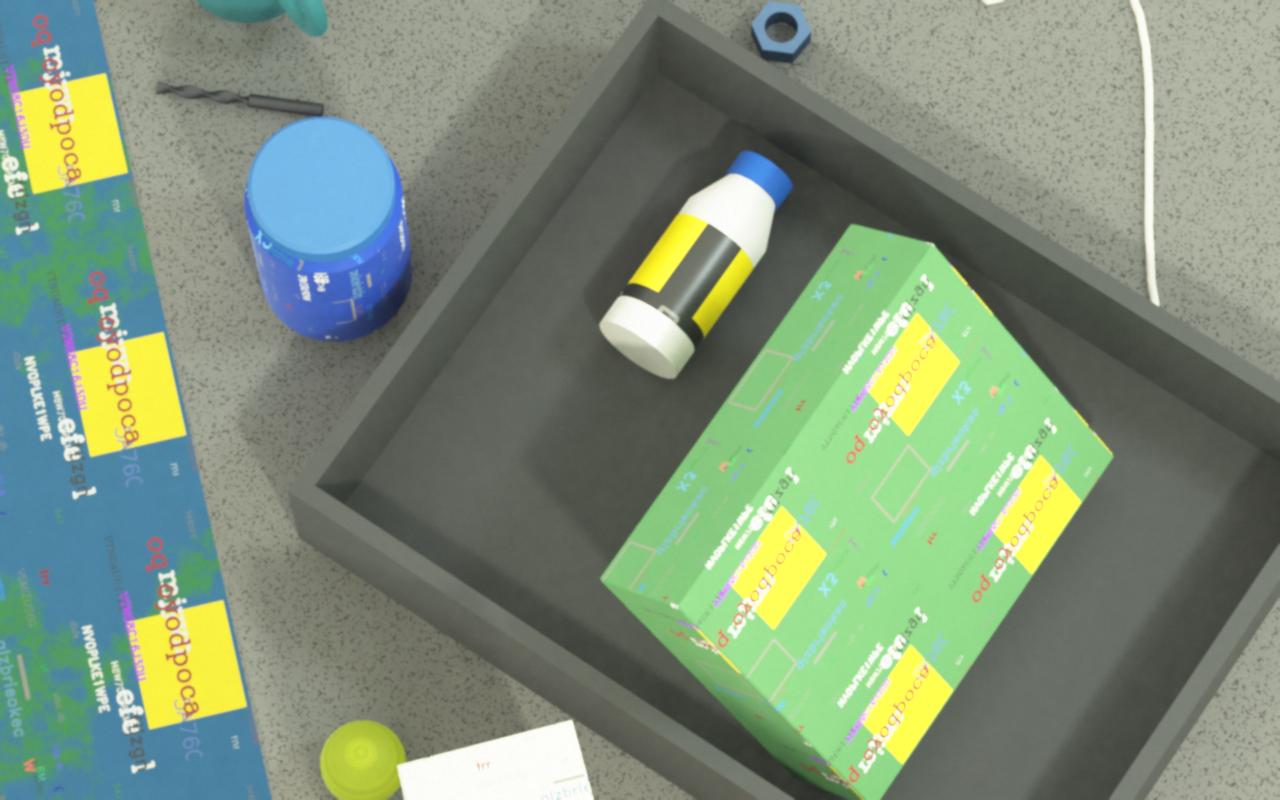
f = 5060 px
Query: What distance is there between point <789, 739> and the ball at <362, 761>?
(a) 0.12 m (b) 0.20 m (c) 0.04 m (d) 0.07 m
Result: b
Query: What distance is there between the box at <860, 514> and point <1109, 12>?
(a) 0.07 m (b) 0.16 m (c) 0.34 m
Result: c
Query: What distance is there between point <618, 254> and the nut at <781, 16>?
(a) 0.15 m (b) 0.07 m (c) 0.31 m
Result: a
Query: What distance is there between point <1126, 461> and point <525, 602>?
(a) 0.14 m (b) 0.29 m
Result: b
Query: What distance is there between point <566, 435> and point <861, 338>?
(a) 0.13 m (b) 0.33 m (c) 0.08 m (d) 0.21 m
Result: d
Query: How far is the ball at <362, 761> from where the picture was taken?
(a) 1.17 m (b) 0.60 m (c) 2.32 m (d) 0.30 m
Result: c
Query: What distance separates the box at <860, 514> from the camera?
(a) 1.29 m (b) 2.27 m
Result: b
